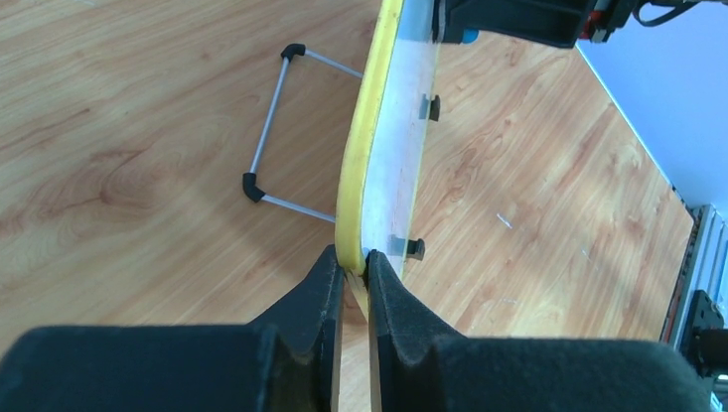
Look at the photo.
### The spot at (553, 99) — depth?
A. 61.4cm
B. 131.0cm
A

### The spot at (627, 84) — depth?
A. 147.4cm
B. 76.7cm
C. 20.8cm
D. 40.0cm
B

### The spot at (641, 90) — depth?
A. 76.0cm
B. 126.0cm
C. 45.8cm
D. 27.6cm
A

### The spot at (43, 101) — depth?
A. 16.4cm
B. 49.0cm
C. 28.4cm
D. 84.7cm
C

### The spot at (227, 118) — depth?
A. 75.3cm
B. 35.0cm
B

### The spot at (441, 213) — depth?
A. 44.5cm
B. 85.3cm
C. 163.8cm
A

